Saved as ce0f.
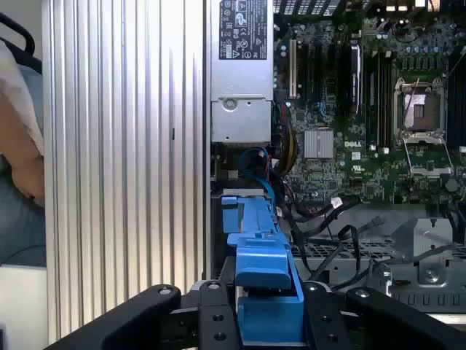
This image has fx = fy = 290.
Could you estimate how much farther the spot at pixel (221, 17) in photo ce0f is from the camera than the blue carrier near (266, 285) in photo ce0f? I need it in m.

0.19 meters, approximately.

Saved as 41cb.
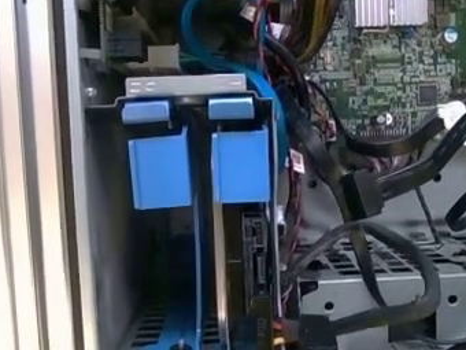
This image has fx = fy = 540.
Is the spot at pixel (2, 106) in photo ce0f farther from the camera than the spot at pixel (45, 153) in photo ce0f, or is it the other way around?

The spot at pixel (2, 106) in photo ce0f.

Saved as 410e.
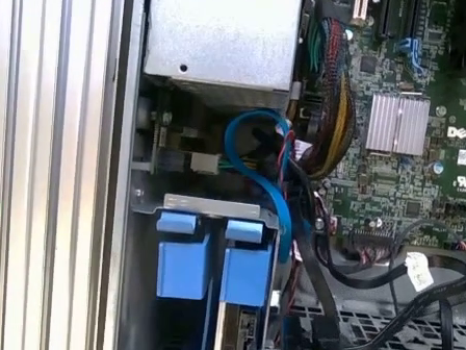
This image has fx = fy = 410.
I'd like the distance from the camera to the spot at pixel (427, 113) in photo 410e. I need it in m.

The spot at pixel (427, 113) in photo 410e sits about 0.30 meters away.

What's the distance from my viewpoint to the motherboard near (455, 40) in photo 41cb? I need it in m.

It's about 0.32 meters away.

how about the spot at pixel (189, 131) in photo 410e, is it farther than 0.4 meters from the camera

No.

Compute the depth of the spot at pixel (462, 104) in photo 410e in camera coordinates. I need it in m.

Estimated at 0.30 meters.

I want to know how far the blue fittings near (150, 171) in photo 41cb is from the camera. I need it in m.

It's roughly 0.20 meters from the lens.

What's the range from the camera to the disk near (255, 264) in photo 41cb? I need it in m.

Estimated at 0.21 meters.

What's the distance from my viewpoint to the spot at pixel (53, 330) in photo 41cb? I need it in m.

Around 0.37 meters.

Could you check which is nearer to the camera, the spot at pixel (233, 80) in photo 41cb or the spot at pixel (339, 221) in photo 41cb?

The spot at pixel (233, 80) in photo 41cb is nearer.

